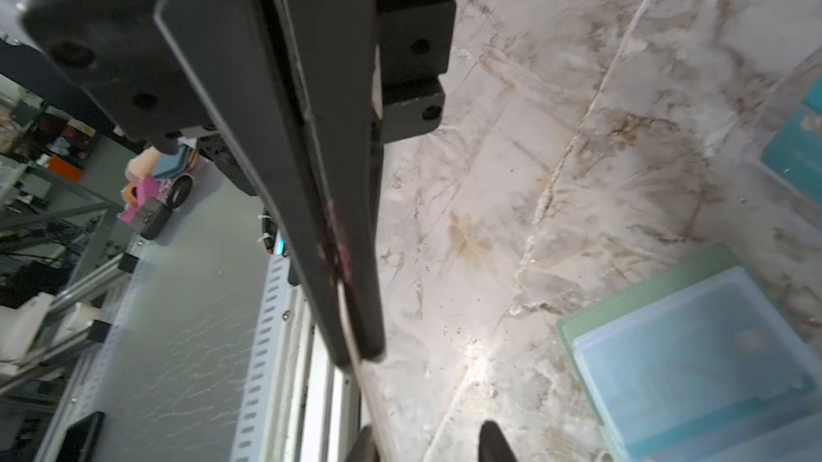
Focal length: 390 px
<question>I need to line up with the bluish card at (688, 376). How far sideways?</question>
<answer>From here, 13.1 centimeters right.</answer>
<question>left or right of the jaws: the mint-green card holder at (724, 393)</question>
<answer>Hmm, right.</answer>
<question>Looking down the gripper's axis, how far ahead of the tips is the mint-green card holder at (724, 393)?</question>
<answer>6.7 centimeters more.</answer>
